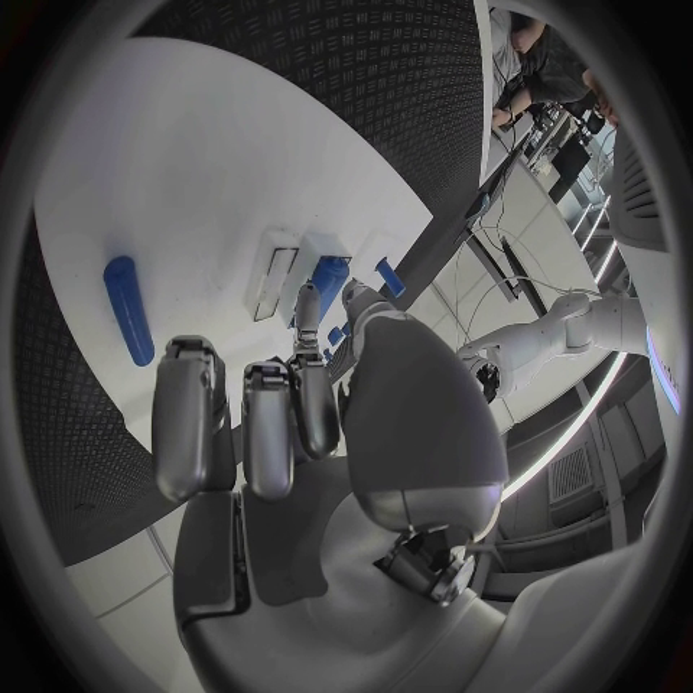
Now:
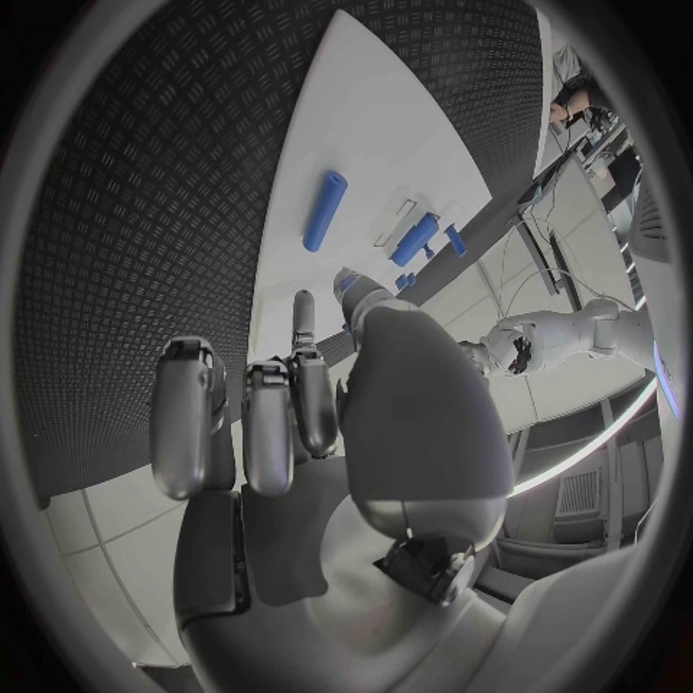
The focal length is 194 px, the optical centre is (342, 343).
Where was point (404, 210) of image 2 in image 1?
[281, 263]
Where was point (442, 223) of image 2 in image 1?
[367, 260]
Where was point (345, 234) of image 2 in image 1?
[205, 318]
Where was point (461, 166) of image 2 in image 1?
[374, 179]
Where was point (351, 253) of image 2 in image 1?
[232, 334]
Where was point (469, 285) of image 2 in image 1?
[426, 308]
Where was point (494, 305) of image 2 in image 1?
[453, 323]
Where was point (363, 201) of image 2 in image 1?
[206, 272]
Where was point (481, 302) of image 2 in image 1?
[440, 323]
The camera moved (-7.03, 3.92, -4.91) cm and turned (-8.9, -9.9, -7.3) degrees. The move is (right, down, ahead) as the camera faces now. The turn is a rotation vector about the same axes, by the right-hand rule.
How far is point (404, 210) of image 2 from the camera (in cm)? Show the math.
In image 1: (281, 263)
Lens distortion: too large to triangulate
Depth ≈ 15.9 cm
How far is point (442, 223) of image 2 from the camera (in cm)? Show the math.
In image 1: (367, 260)
Lens distortion: too large to triangulate
Depth ≈ 24.5 cm
